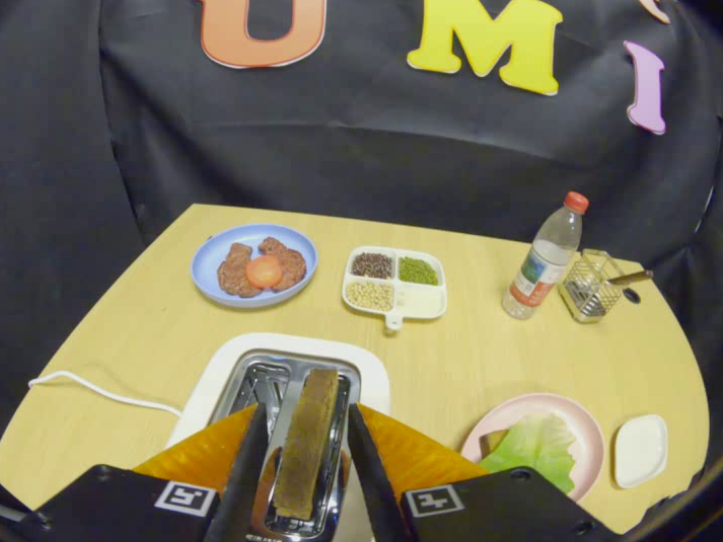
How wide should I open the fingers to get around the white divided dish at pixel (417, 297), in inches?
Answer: About 6.3 in
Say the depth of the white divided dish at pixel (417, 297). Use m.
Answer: About 0.468 m
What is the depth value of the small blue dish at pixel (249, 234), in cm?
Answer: About 57.2 cm
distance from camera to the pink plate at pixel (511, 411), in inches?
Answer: About 11.7 in
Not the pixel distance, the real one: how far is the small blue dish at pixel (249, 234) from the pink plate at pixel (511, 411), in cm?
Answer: About 51.6 cm
